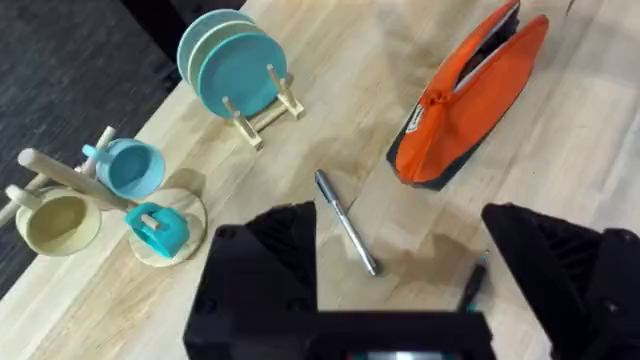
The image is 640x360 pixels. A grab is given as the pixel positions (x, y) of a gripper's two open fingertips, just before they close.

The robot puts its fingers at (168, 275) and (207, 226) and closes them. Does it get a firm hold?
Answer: No

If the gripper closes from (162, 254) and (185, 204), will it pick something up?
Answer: No

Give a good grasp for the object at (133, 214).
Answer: [[145, 247], [169, 198]]

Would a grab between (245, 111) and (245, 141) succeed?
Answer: Yes

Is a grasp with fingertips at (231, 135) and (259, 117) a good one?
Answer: Yes

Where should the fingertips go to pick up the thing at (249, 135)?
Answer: [[233, 132], [254, 116]]

